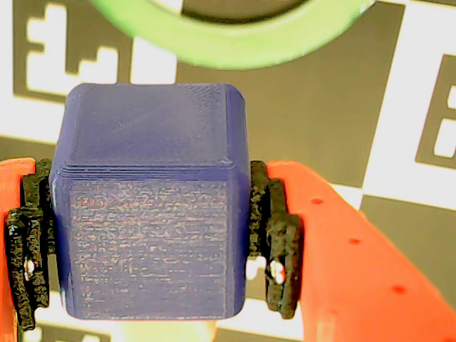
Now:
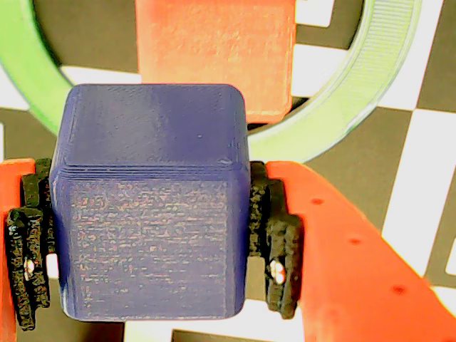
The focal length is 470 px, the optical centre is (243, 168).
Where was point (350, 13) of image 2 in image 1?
out of view
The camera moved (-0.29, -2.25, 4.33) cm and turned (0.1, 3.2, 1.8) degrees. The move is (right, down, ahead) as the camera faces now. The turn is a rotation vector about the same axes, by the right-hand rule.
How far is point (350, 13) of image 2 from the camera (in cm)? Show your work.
In image 1: out of view, so can't triangulate
Depth ≈ 8.5 cm
